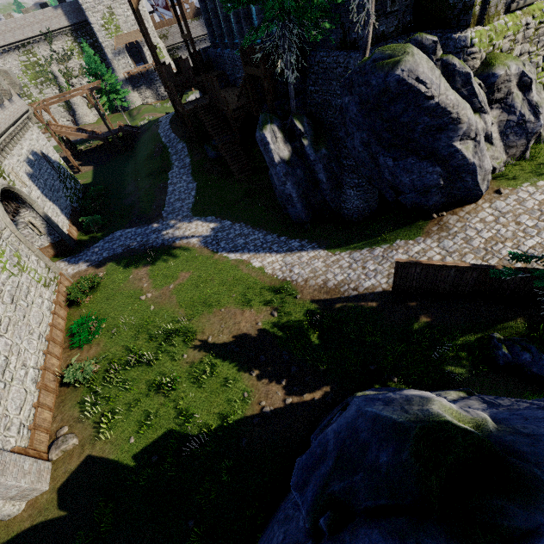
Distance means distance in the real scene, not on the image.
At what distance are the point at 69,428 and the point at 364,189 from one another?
1890cm

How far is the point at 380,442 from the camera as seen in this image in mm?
5127

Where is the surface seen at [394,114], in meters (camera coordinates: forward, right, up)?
(10.79, 4.79, 6.17)

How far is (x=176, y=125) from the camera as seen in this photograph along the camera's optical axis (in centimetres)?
3162

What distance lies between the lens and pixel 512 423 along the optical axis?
5.18m

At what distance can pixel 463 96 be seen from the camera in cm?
1137

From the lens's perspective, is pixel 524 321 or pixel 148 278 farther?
pixel 148 278

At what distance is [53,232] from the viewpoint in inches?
868

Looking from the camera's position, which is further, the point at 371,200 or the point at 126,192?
the point at 126,192

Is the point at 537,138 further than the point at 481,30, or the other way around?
the point at 537,138

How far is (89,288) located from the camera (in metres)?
18.9

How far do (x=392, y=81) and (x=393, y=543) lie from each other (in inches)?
494

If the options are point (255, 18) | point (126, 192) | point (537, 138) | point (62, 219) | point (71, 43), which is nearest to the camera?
point (537, 138)

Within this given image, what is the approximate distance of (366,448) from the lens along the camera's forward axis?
5.41 meters

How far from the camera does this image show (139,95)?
180ft

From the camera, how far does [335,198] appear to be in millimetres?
17699

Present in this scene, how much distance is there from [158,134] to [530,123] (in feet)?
108

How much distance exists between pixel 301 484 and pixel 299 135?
53.2ft

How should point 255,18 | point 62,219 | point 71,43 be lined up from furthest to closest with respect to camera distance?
point 71,43 > point 62,219 > point 255,18

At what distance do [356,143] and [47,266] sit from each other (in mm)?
20468

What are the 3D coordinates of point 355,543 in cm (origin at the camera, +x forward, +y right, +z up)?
(441, 133, -435)

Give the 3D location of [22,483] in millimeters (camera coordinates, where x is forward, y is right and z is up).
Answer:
(9675, -8803, -7459)

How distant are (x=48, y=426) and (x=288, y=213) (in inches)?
687
